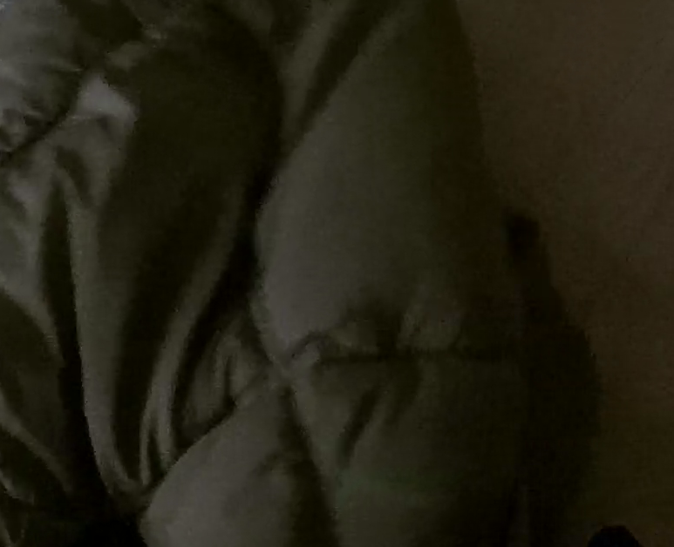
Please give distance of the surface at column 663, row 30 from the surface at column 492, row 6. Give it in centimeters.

6.7

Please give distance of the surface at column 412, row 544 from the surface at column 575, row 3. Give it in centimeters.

18.9

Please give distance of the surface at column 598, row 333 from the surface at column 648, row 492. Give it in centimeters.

4.4

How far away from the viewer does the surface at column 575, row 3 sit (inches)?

6.7

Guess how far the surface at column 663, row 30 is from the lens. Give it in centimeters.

14.8

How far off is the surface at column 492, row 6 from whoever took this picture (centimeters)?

18.7

